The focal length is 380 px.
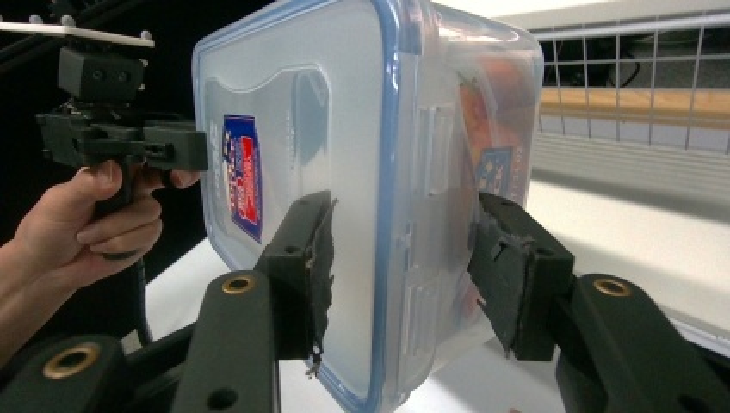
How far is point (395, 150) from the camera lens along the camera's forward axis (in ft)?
0.266

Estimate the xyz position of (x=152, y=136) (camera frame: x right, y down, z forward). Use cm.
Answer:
(-12.4, -4.0, 21.7)

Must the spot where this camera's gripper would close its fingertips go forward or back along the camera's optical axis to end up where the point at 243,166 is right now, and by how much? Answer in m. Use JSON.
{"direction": "forward", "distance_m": 0.081}

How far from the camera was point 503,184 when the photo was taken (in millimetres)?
121

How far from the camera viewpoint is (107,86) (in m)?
0.255

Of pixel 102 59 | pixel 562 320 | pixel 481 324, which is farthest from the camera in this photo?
pixel 102 59

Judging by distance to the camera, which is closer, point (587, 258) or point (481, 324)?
point (481, 324)

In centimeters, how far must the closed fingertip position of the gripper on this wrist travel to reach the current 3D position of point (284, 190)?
5.9

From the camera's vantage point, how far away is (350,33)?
0.281ft

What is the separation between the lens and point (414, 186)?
0.086m

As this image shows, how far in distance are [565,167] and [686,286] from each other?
0.149 meters

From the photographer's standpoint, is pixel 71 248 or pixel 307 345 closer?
pixel 307 345

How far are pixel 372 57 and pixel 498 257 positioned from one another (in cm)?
5.3

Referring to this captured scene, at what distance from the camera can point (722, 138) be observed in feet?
1.001

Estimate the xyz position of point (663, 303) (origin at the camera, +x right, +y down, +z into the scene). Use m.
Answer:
(0.188, 0.061, 0.233)

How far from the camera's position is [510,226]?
84 mm

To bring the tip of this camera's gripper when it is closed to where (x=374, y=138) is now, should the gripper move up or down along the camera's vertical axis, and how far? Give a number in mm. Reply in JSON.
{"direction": "up", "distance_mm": 22}

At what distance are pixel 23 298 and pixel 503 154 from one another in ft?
1.132

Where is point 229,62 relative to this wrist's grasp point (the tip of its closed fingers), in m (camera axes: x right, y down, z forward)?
(-0.078, -0.080, 0.078)

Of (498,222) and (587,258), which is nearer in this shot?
(498,222)

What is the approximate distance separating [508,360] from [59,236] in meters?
0.319

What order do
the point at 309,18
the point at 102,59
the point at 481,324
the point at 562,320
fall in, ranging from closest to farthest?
the point at 562,320 → the point at 309,18 → the point at 481,324 → the point at 102,59

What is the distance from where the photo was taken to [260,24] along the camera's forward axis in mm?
147

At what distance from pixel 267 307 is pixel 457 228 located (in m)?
0.055

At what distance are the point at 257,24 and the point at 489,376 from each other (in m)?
0.253

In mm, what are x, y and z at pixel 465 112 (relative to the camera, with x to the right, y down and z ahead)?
(25, -23, 93)

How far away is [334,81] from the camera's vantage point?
0.094 metres
